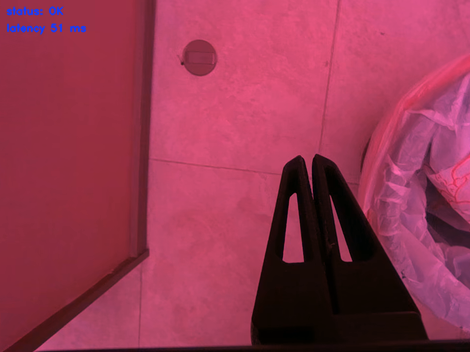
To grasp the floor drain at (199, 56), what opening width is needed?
About 2.4 inches
